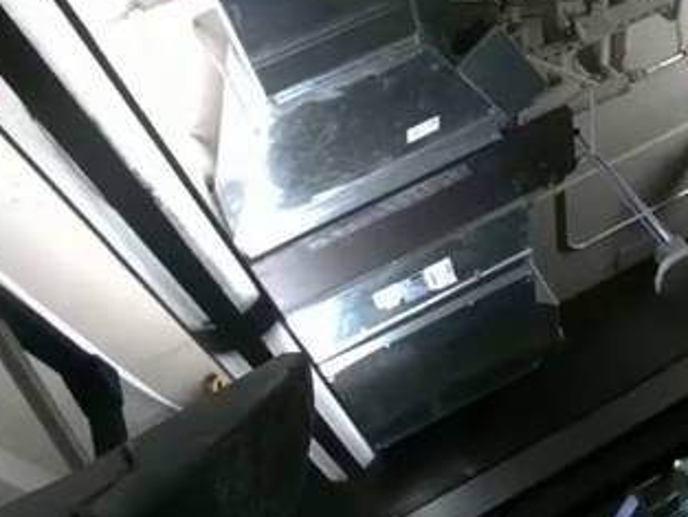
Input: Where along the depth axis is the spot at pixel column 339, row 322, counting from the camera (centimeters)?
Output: Approx. 294.1 cm
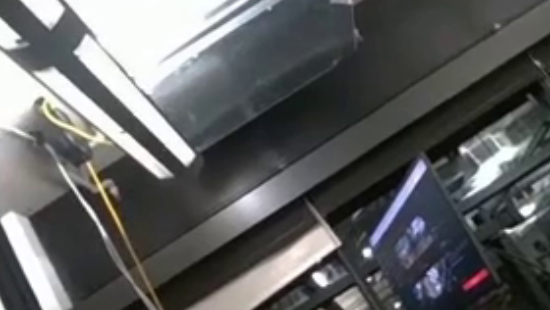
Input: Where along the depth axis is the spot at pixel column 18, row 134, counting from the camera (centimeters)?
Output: Approx. 356.2 cm
